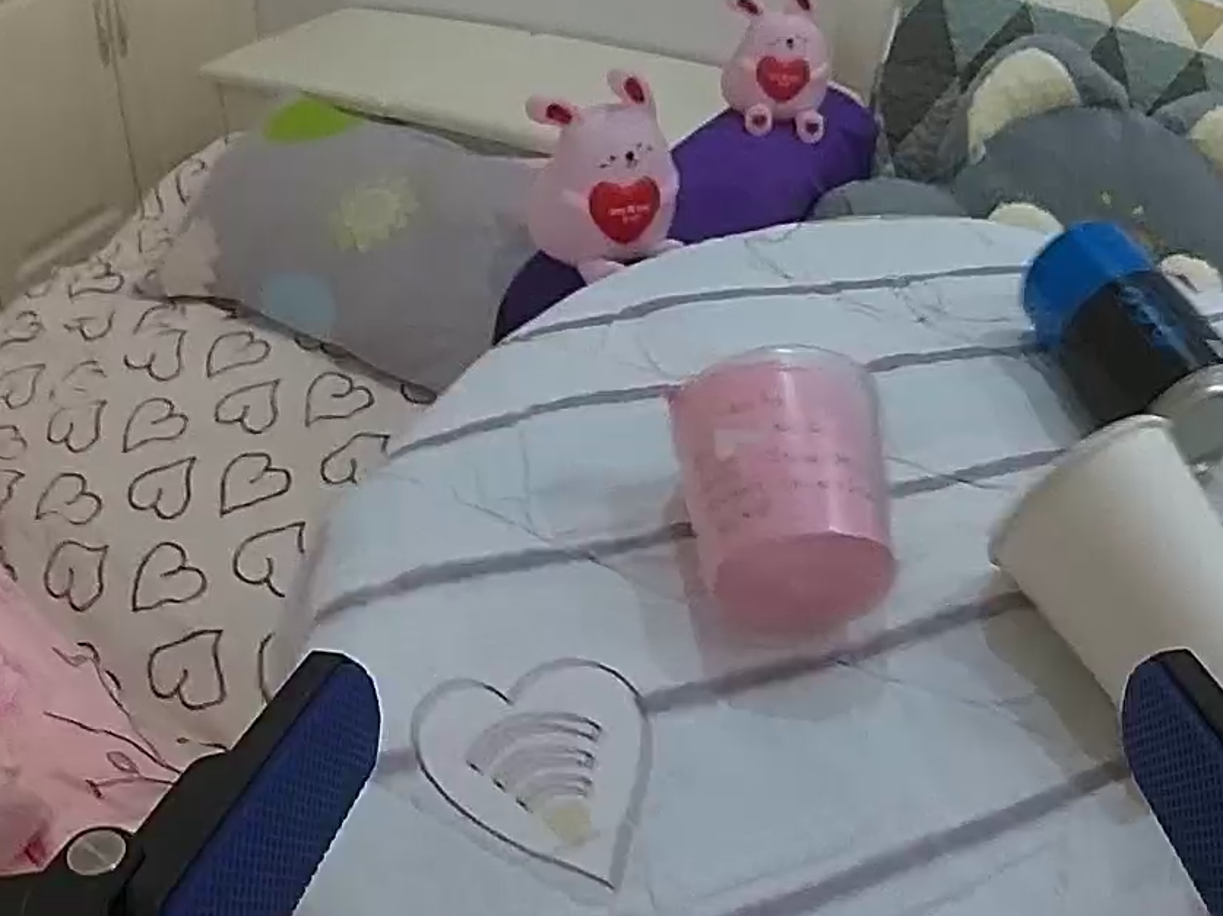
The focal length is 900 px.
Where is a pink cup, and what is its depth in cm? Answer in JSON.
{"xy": [776, 436], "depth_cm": 25.6}
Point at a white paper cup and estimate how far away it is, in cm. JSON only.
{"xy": [1125, 555], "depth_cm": 23.7}
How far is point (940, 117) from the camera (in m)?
1.012
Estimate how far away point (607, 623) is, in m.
0.259
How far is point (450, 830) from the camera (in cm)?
20.0
